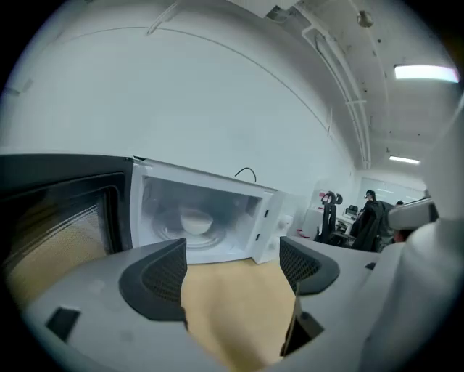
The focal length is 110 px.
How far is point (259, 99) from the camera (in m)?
0.792
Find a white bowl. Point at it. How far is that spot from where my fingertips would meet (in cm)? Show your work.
Where the fingertips would meet: pixel (240, 235), depth ≈ 11.0 cm
White bowl: pixel (196, 221), depth ≈ 29.5 cm
Ahead = object depth - fingertip depth = 29.5 - 11.0 = 18.5 cm
Right of the fingertips ≈ -11.5 cm
Down from the fingertips ≈ 5.0 cm
Distance = sqrt(ahead^2 + right^2 + down^2) = sqrt(18.5^2 + (-11.5)^2 + 5.0^2) = 22.3 cm
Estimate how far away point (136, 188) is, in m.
0.151
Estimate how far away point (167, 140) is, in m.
0.589
